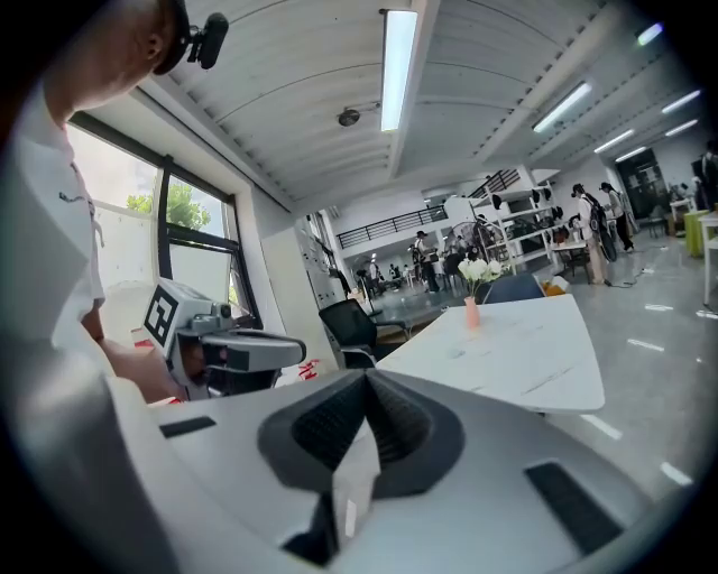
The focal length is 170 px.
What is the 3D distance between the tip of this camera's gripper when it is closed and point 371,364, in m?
1.246

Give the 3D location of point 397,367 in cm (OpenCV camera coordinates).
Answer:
(11.9, 31.1, 60.1)

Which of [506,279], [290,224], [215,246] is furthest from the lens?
[290,224]

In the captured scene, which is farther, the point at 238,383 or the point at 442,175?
the point at 442,175

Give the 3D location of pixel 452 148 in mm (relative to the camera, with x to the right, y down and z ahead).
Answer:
(1558, -2478, 2362)

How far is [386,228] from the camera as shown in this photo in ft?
15.368

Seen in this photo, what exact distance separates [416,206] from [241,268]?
4633 mm

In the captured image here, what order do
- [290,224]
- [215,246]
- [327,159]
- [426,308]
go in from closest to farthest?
[215,246] < [327,159] < [290,224] < [426,308]

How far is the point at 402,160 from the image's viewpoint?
2.530m

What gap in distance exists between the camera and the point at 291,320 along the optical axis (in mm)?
1658

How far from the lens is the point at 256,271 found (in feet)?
5.416

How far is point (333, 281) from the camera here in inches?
103.39

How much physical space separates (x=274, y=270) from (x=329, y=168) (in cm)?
181.3

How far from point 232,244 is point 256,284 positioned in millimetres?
511

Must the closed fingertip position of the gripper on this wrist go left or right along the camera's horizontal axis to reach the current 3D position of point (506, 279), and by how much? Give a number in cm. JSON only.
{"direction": "right", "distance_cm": 101.8}

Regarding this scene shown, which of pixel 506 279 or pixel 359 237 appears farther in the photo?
pixel 359 237

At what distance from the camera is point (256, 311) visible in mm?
1640

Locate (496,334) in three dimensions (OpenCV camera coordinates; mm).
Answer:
(506, 192, 550)

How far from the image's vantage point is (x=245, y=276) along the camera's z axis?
1.620 m

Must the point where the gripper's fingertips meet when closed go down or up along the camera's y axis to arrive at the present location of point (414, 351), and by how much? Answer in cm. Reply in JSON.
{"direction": "down", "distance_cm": 22.8}

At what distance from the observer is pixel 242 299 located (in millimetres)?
1600

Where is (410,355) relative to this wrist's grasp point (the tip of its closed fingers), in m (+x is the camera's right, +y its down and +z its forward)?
(0.186, 0.236, 0.546)

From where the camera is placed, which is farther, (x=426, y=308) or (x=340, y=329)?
(x=426, y=308)

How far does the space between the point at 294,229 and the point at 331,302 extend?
97.0 cm

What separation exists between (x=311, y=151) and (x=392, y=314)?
318.4cm

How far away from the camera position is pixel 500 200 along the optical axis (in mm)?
2137

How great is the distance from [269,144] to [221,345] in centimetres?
233.3
